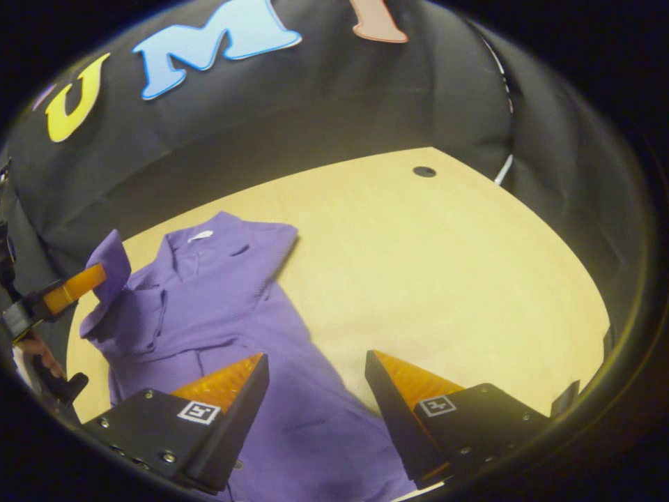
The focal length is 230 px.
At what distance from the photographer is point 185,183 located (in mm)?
446

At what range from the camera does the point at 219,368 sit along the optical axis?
0.199 metres

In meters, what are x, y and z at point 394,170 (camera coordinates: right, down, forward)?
(0.145, -0.216, 0.489)

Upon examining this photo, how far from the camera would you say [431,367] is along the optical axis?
0.632ft

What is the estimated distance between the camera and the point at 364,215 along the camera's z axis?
382mm

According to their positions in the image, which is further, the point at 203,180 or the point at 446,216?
the point at 203,180

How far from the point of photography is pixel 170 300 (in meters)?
0.283

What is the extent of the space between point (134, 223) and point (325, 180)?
0.574m

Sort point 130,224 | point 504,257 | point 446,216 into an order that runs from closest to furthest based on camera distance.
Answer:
point 504,257, point 446,216, point 130,224

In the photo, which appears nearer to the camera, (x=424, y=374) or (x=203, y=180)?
(x=424, y=374)

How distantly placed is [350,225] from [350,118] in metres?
0.327

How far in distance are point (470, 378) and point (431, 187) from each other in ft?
1.294

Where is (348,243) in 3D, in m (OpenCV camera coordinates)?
(0.022, -0.013, 0.338)

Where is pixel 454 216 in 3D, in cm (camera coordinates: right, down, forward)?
(21.3, -6.9, 35.1)

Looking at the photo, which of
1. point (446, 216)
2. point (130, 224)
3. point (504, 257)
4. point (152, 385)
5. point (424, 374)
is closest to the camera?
point (424, 374)

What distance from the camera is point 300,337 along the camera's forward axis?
221mm

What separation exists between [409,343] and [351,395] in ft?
0.294

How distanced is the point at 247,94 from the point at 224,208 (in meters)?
0.310

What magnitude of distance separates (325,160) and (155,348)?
57.7cm

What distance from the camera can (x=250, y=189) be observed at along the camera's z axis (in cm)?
51.6

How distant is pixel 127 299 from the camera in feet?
0.839

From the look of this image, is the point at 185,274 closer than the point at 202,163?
Yes

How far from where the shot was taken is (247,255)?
323 millimetres
